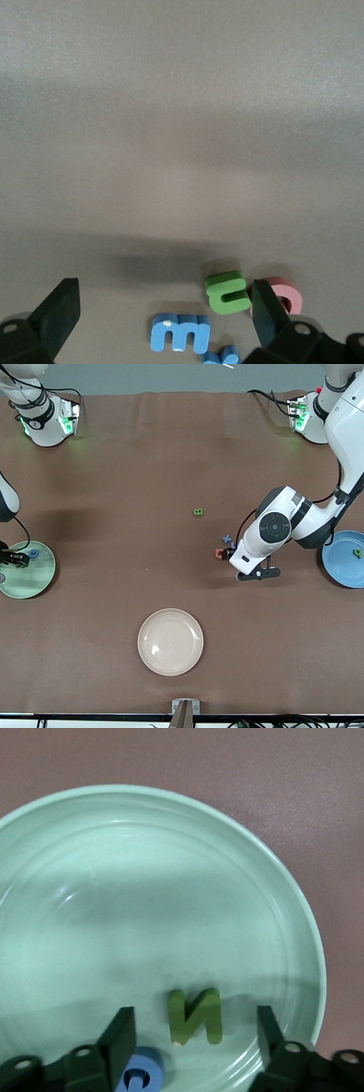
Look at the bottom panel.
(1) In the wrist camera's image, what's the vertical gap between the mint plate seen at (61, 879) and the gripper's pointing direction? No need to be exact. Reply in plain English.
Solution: About 3 inches up.
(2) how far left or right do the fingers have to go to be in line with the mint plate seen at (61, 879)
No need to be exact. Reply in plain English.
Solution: About 3 inches to the left, I think.
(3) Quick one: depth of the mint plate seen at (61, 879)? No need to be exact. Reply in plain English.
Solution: It's roughly 6 inches from the lens.
